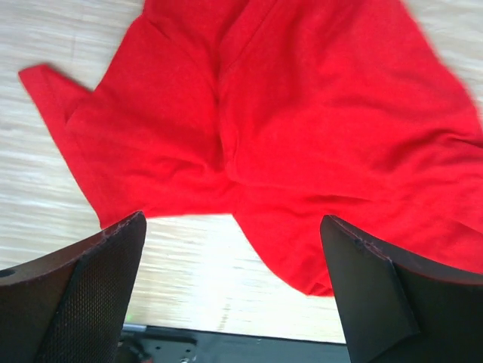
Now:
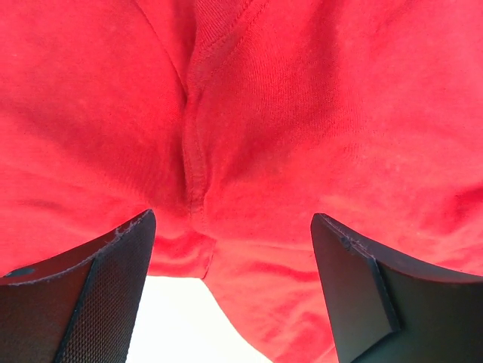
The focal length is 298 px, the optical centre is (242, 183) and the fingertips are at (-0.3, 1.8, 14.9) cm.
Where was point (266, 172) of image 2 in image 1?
[267, 139]
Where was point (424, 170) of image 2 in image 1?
[368, 132]
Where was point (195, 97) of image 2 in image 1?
[222, 98]
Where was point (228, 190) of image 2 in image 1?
[247, 152]
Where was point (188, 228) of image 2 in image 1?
[224, 177]
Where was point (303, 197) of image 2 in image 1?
[294, 153]
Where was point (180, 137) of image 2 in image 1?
[216, 122]
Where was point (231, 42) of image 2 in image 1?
[240, 64]
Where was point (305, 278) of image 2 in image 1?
[303, 216]
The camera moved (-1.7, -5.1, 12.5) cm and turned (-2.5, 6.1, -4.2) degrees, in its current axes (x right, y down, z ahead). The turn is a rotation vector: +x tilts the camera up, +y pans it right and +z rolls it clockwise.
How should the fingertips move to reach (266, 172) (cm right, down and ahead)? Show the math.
Same point in image 1: (267, 139)
Lens distortion: small
Without the rotation = (267, 139) rotated by (2.5, -6.1, 4.2) degrees = (239, 127)
Shift in y = 127 − 172 = -45 px
Pixels from centre = 127 − 183 = -56 px
Depth = (focal length × move down − pixels from centre × move ahead) / shift = (298 × (-5.1) − (-56) × 12.5) / (-45) = (-1519.8 − (-700)) / (-45) = -819.8 / (-45) = 18.2 cm
Right of the camera = (x − centre x) × depth / focal length = (266 − 242) × 18.2 / 298 = 1.5 cm
Down from the camera = (y − centre y) × depth / focal length = (172 − 183) × 18.2 / 298 = -0.7 cm
Offset = (right, down, depth) − fingertips = (1.5, -0.7, 18.2) − (-0.3, 1.8, 14.9) = (1.8, -2.5, 3.3) cm
Is that point where the fingertips would close? no
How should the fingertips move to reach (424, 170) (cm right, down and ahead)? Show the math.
Same point in image 1: (368, 132)
Lens distortion: small
Without the rotation = (368, 132) rotated by (2.5, -6.1, 4.2) degrees = (337, 129)
Shift in x = 337 − 424 = -87 px
Pixels from centre = 337 − 242 = 95 px
Depth = (focal length × move right − pixels from centre × move ahead) / shift = (298 × (-1.7) − 95 × 12.5) / (-87) = (-506.6 − 1187.5) / (-87) = -1694.1 / (-87) = 19.5 cm
Right of the camera ≈ 12.1 cm
Down from the camera ≈ -0.8 cm
Offset = (right, down, depth) − fingertips = (12.1, -0.8, 19.5) − (-0.3, 1.8, 14.9) = (12.4, -2.6, 4.6) cm
Is that point where the fingertips would close? no
